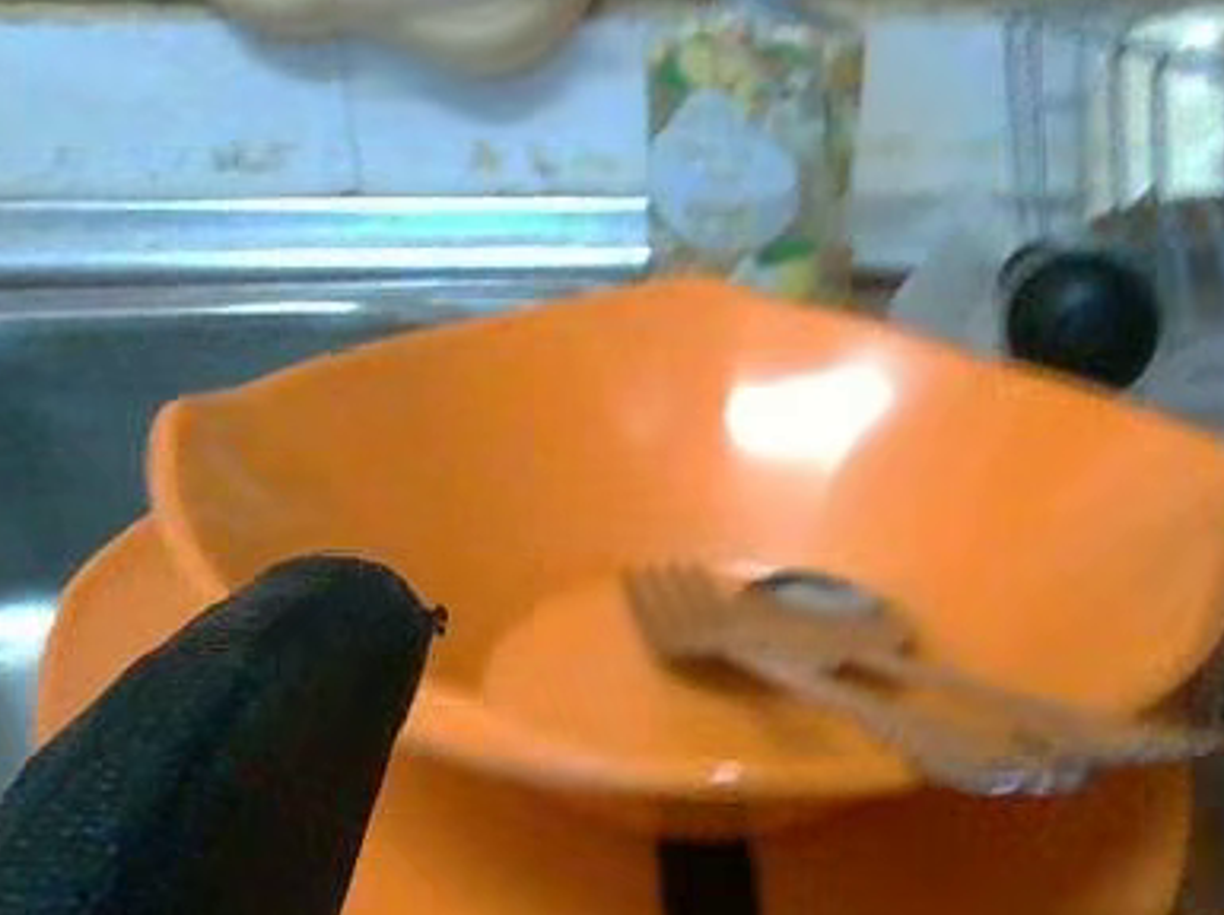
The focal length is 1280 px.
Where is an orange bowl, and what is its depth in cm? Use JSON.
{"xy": [522, 455], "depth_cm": 30.5}
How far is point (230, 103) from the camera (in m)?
0.587
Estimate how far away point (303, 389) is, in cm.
27.3
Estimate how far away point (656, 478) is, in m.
0.316
